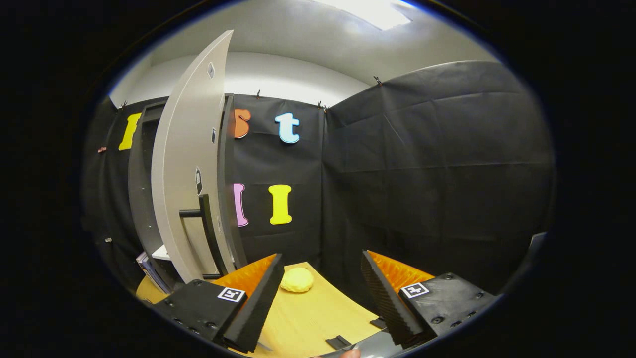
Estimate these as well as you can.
In this image, the depth of the spot at pixel (x=294, y=90) is roughly 1267 mm.
From the spot at pixel (x=430, y=142) to the spot at pixel (x=298, y=125) it is 922 mm.
From the lens, the spot at pixel (x=298, y=125) is about 1134 mm away.
From where the picture was taken, the spot at pixel (x=296, y=151) is about 1115 mm away.
